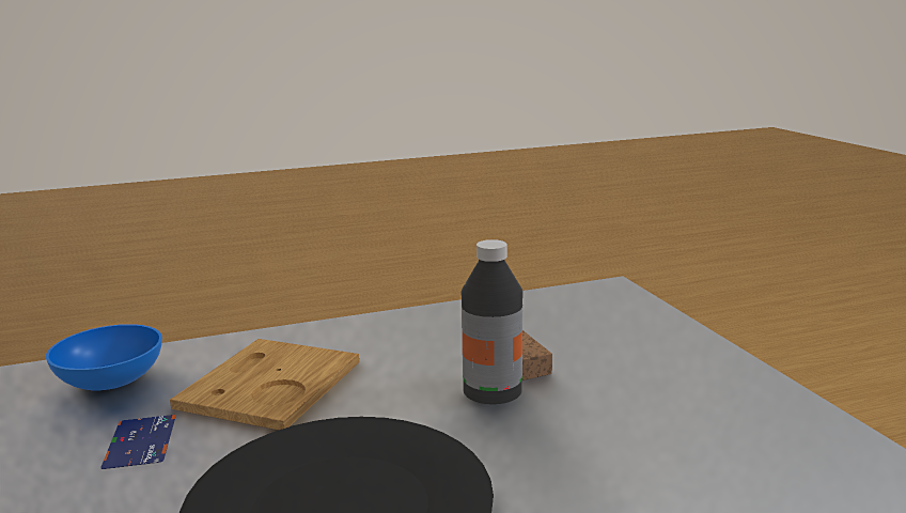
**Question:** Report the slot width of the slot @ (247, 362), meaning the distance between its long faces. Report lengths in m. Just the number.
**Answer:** 0.02

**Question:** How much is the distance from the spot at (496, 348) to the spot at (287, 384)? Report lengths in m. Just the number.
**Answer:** 0.23

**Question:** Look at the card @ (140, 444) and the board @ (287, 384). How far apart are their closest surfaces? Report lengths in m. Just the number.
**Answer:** 0.01

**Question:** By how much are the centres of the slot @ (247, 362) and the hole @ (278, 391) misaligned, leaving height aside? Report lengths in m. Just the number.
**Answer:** 0.09

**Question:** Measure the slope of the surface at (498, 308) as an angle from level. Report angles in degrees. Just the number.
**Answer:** 90

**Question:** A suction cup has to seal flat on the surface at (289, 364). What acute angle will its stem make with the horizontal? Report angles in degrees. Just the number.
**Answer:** 90

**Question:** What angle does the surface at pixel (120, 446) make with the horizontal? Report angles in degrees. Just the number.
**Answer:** 0

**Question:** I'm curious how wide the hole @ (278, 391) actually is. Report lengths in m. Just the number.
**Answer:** 0.05

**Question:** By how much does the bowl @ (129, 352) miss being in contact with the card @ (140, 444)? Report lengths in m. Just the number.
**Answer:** 0.06

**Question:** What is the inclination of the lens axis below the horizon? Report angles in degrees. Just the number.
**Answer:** 18

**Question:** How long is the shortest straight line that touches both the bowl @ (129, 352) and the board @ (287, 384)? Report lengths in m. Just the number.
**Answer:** 0.06

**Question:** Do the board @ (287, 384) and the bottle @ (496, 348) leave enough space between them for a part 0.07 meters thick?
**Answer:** Yes

